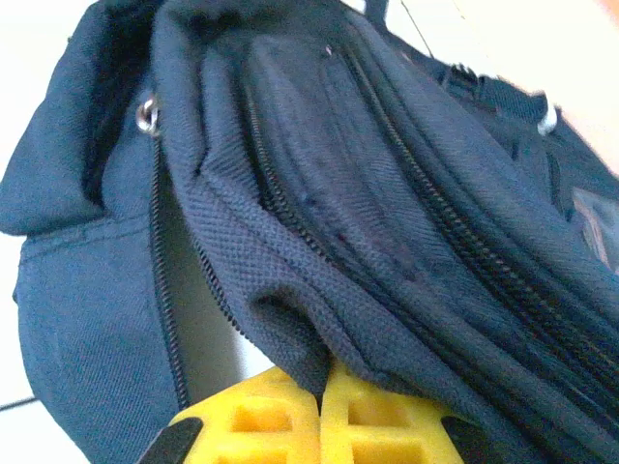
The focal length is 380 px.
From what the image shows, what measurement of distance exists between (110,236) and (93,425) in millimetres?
61

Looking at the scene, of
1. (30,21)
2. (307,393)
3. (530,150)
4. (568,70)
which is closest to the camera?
(307,393)

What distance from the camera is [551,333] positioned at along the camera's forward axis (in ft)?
0.335

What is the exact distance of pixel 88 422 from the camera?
12.0 centimetres

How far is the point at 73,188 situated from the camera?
0.424 feet

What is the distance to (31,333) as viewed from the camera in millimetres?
130

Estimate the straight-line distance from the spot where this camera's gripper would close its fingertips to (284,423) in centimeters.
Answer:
2.4

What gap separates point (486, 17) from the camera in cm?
47.6

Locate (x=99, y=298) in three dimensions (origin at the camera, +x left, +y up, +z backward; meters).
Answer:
(0.070, -0.021, -0.126)

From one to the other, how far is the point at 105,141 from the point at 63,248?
0.142 ft

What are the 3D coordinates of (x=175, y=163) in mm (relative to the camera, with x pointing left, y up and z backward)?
(32, 17, -92)

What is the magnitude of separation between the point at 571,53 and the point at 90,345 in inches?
20.07

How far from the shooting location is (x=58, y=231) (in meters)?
0.135

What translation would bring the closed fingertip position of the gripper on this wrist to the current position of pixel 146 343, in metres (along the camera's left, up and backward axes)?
(0.052, 0.001, -0.024)

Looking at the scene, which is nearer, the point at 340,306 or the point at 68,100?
the point at 340,306

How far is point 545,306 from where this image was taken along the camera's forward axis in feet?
0.335

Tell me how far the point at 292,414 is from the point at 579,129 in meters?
0.477

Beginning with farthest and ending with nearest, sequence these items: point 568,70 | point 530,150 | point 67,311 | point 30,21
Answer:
point 568,70, point 530,150, point 30,21, point 67,311

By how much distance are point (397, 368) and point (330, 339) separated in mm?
13

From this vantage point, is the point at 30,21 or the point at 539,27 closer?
the point at 30,21

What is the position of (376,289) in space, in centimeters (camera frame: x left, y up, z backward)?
(-1.6, -1.2, -8.9)

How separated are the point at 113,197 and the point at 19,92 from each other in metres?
0.121

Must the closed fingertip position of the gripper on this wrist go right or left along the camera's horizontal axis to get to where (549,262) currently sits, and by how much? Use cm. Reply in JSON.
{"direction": "right", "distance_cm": 6.3}

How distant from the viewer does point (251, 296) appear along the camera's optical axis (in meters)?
0.075

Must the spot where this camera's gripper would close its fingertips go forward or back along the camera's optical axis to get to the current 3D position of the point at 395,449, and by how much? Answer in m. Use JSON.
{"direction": "back", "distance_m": 0.036}

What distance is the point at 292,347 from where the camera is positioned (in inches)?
2.98

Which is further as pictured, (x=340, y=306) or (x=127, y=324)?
(x=127, y=324)
